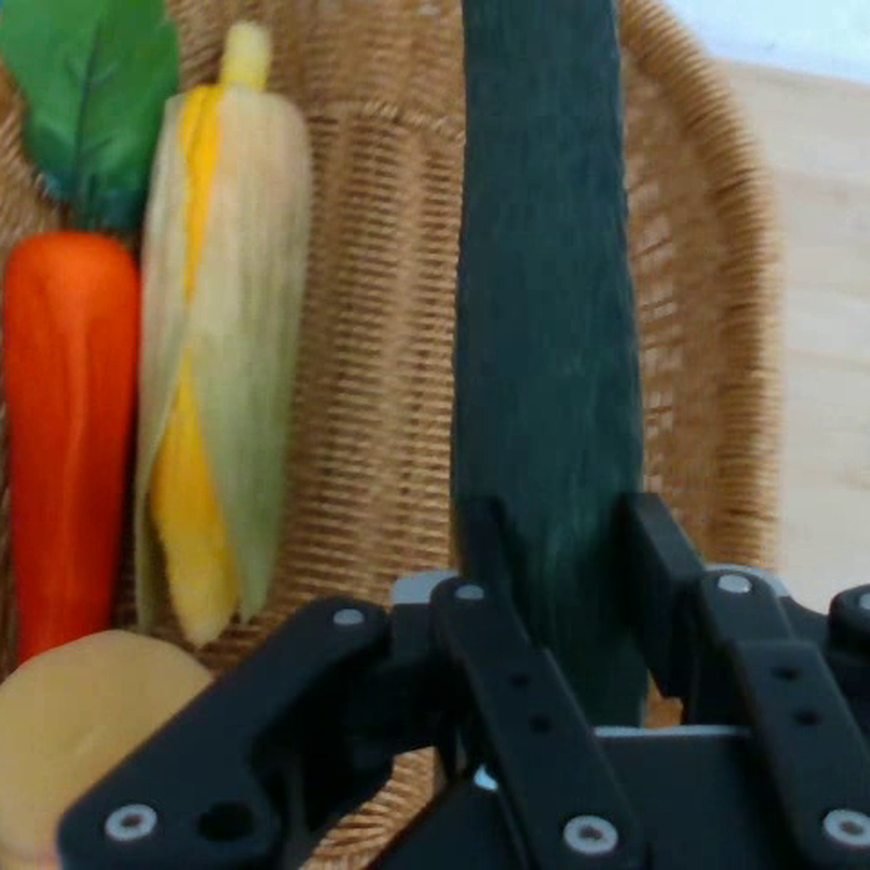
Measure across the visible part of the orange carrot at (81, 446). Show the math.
True span ~ 3.8 cm
Endpoints: (9, 446), (131, 446)
Apparent span = 131 - 9 = 122 px
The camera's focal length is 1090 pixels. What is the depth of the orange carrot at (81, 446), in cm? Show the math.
Distance = focal length * true span / apparent span = 1090 * 3.8 / 122 = 34.0 cm
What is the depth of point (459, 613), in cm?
13.9
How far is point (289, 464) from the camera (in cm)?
37.2
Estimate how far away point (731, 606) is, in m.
0.143
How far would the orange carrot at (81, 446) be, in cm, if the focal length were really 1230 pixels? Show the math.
Distance = focal length * true span / apparent span = 1230 * 3.8 / 122 = 38.3 cm
